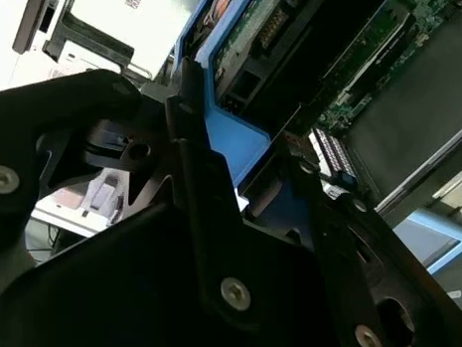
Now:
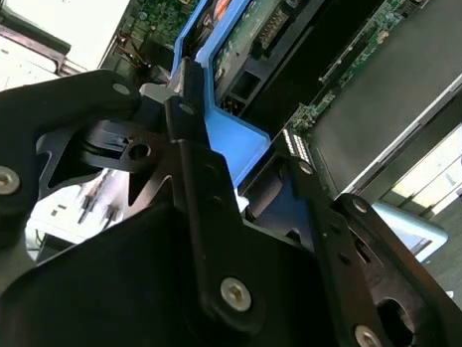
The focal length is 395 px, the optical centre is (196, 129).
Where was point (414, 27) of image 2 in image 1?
[456, 31]
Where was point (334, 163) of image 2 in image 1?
[375, 165]
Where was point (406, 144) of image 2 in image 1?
[458, 147]
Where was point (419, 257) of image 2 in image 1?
[445, 257]
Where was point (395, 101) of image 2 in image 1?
[442, 104]
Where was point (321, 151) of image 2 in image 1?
[359, 153]
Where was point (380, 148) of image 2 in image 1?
[428, 151]
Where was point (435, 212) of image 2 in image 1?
out of view
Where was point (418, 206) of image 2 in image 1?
[447, 206]
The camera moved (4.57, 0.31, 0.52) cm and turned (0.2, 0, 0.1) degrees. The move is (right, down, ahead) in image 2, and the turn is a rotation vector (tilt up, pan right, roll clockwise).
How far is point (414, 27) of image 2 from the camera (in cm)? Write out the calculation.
In image 1: (456, 31)
Lens distortion: small
Without the rotation = (456, 31) rotated by (-0.2, 0, -0.1) degrees = (456, 32)
Shift in x = 456 − 414 = 42 px
Pixels from centre = 456 − 196 = 260 px
Depth = (focal length × move right − pixels from centre × move ahead) / shift = (395 × 4.57 − 260 × 0.52) / 42 = (1805.15 − 135.2) / 42 = 1669.95 / 42 = 39.8 cm
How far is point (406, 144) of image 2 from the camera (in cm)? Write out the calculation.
In image 1: (458, 147)
Lens distortion: small
Without the rotation = (458, 147) rotated by (-0.2, 0, -0.1) degrees = (458, 148)
Shift in x = 458 − 406 = 52 px
Pixels from centre = 458 − 196 = 262 px
Depth = (focal length × move right − pixels from centre × move ahead) / shift = (395 × 4.57 − 262 × 0.52) / 52 = (1805.15 − 136.24) / 52 = 1668.91 / 52 = 32.1 cm
